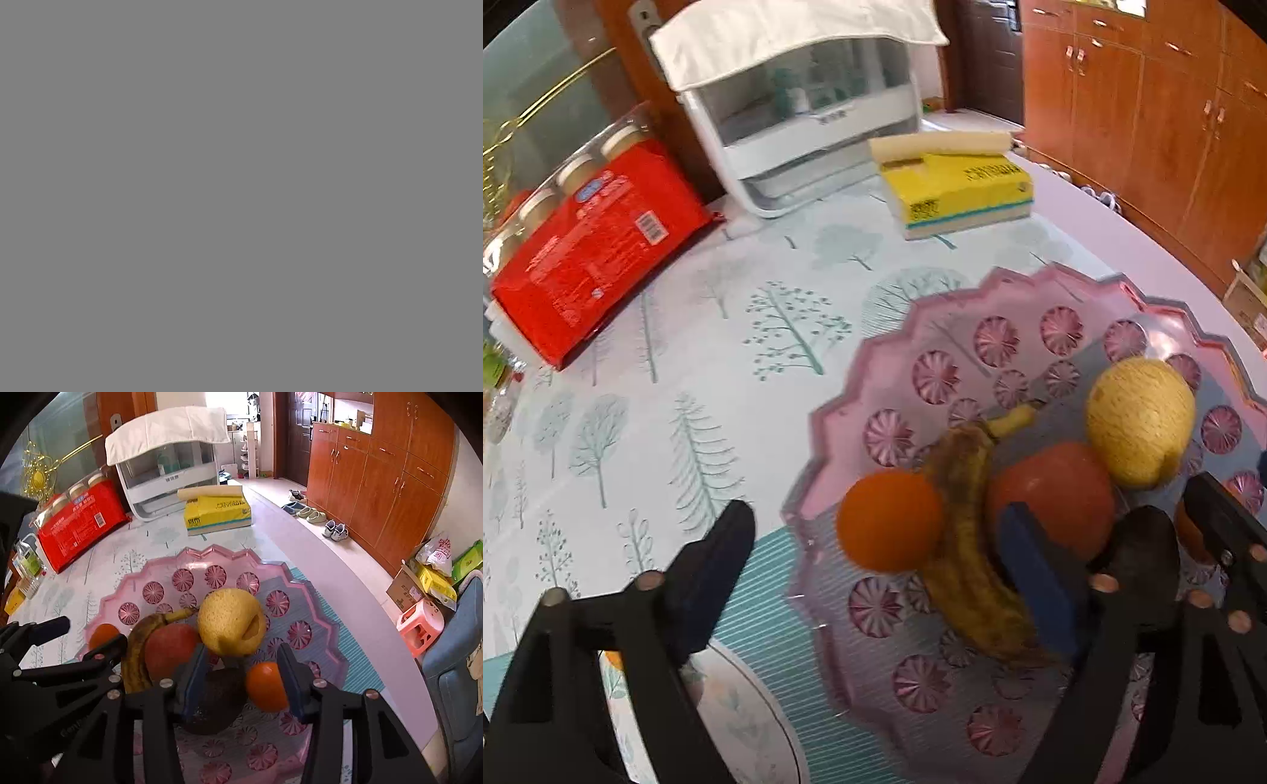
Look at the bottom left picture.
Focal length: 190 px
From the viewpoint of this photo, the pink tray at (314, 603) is 17.1 centimeters away.
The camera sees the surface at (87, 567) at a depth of 34.2 centimeters.
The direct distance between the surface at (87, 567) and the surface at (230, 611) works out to 44.0 centimeters.
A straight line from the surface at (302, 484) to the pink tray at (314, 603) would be 297.8 centimeters long.
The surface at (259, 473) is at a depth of 265.0 centimeters.
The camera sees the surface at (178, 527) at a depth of 38.9 centimeters.
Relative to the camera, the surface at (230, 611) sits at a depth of 15.3 centimeters.
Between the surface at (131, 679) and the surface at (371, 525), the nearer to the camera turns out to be the surface at (131, 679).
